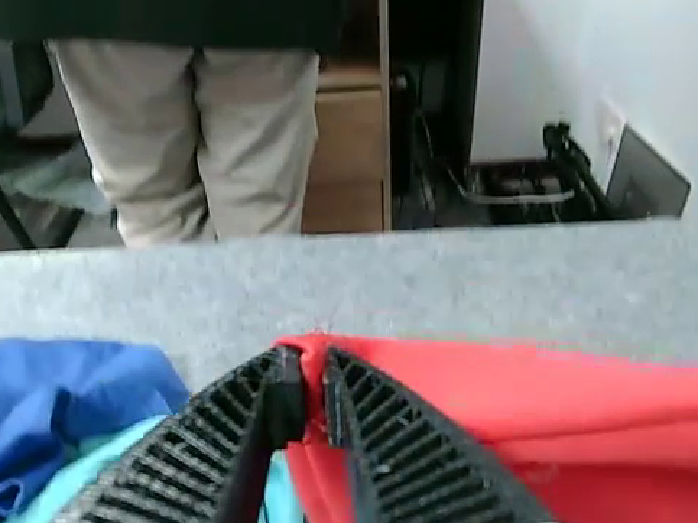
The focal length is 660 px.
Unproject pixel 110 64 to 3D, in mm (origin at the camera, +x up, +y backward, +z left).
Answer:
(237, -780, 286)

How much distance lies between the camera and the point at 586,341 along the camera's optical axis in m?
0.505

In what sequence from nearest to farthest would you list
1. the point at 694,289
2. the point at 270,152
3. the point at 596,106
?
the point at 694,289
the point at 270,152
the point at 596,106

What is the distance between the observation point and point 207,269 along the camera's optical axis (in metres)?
0.621

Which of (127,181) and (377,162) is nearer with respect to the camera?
(127,181)

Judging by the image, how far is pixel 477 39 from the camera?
141.6 centimetres

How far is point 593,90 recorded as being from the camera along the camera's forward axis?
55.13 inches

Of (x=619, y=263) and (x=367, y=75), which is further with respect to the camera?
(x=367, y=75)

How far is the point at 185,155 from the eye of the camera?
913 mm

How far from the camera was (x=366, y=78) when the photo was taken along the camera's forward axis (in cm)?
112.0

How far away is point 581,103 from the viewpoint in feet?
4.798

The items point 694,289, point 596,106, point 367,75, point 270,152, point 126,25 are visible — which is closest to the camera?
point 694,289

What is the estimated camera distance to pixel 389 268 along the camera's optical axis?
60.2 cm

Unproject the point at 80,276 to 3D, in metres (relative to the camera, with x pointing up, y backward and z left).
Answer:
(-0.015, -0.631, 0.259)

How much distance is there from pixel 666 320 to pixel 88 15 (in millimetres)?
636

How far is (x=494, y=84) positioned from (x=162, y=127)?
0.871 metres

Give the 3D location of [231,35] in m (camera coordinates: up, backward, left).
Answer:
(0.252, -0.724, 0.130)

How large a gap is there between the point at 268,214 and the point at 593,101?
83.1 centimetres

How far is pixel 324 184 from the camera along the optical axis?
1251 millimetres

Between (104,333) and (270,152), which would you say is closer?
(104,333)

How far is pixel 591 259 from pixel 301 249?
0.865 ft

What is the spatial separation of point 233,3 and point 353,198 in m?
0.610

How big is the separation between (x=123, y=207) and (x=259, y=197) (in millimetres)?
205
